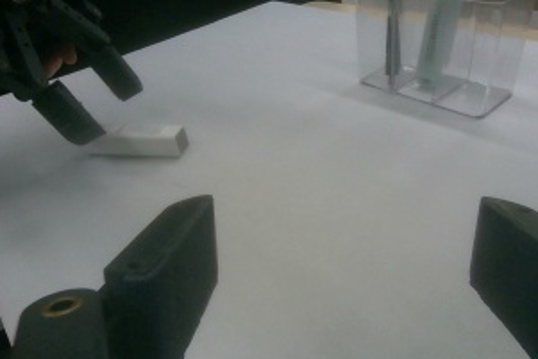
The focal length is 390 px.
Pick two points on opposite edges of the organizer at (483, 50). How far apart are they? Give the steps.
True size ≈ 13.3 cm
Edge pixels: (358, 48), (522, 48)
Size in pixels = 522 − 358 = 164 px
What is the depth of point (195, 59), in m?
0.477
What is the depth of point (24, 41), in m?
0.234
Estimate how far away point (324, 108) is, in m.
0.348
